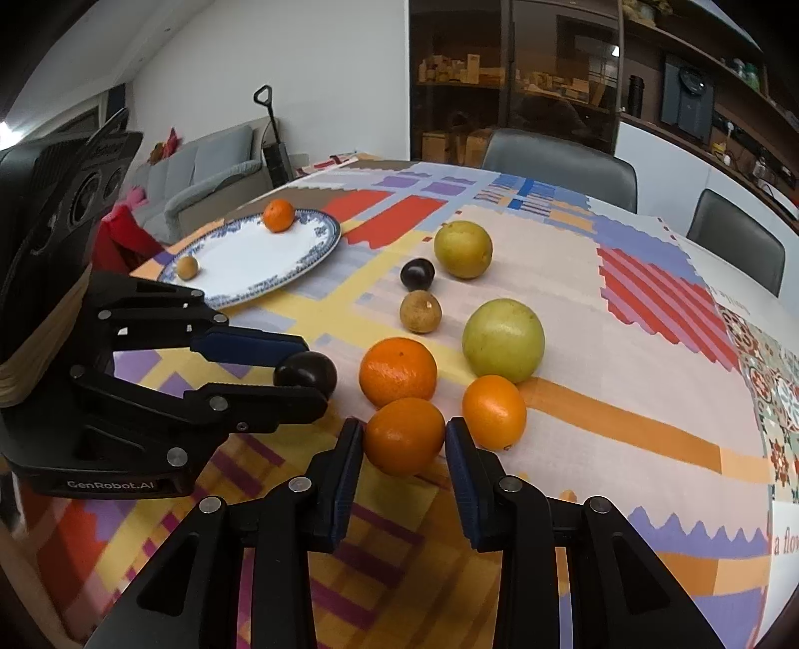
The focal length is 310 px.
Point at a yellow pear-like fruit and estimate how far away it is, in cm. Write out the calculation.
Location: (462, 248)
Edge pixels: (433, 250), (493, 250)
Size in pixels = 493 - 433 = 60 px
Real size ~ 4.8 cm
Distance = focal length * real size / size in pixels = 310 * 4.8 / 60 = 24.8 cm
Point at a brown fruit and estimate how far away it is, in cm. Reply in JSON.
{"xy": [420, 310], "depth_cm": 19.3}
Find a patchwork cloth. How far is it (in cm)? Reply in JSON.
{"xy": [624, 359], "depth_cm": 18.6}
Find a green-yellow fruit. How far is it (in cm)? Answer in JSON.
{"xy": [503, 339], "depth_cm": 15.3}
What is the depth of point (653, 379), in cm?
17.2
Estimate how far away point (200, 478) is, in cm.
13.0
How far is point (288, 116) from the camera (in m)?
1.539
